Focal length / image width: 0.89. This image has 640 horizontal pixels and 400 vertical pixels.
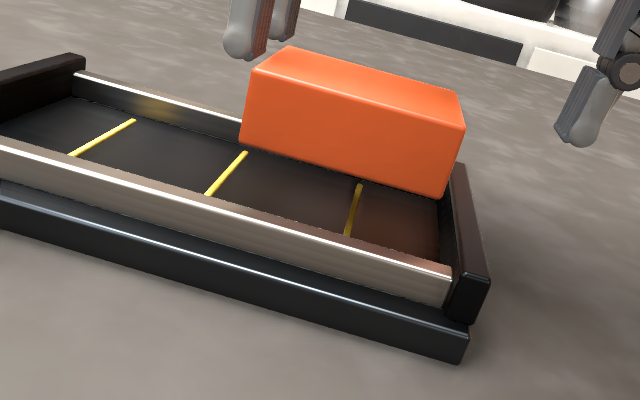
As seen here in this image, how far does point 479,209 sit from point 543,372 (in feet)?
0.466

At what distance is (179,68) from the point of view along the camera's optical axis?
0.457 meters

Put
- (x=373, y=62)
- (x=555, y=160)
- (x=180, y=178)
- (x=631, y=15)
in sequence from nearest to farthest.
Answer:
1. (x=631, y=15)
2. (x=180, y=178)
3. (x=555, y=160)
4. (x=373, y=62)

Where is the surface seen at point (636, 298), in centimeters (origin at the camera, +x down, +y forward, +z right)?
(4.8, 28.2, 15.5)

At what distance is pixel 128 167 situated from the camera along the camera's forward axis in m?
0.246

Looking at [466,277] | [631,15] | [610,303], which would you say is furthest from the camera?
[610,303]

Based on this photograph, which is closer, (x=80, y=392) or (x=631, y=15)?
(x=80, y=392)

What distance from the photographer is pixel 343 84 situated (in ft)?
0.705

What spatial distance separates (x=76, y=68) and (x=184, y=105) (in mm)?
62

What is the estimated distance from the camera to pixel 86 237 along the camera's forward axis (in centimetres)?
20.2

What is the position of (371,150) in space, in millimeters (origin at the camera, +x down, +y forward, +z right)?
(-18, 210, 19)

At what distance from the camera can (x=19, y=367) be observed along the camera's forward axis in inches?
6.09

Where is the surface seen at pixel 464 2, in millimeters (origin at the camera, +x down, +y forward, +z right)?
(-560, 1628, 410)

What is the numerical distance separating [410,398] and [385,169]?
80mm

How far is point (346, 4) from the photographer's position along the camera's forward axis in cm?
163.3

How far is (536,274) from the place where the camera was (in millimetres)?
279

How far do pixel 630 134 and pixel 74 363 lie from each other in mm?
667

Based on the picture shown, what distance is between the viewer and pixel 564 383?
0.676 ft

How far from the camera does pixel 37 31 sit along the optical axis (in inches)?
17.93

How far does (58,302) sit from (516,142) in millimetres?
417

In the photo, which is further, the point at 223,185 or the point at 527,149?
the point at 527,149

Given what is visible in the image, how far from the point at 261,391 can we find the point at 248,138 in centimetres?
9.3

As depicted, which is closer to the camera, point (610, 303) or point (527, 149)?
point (610, 303)
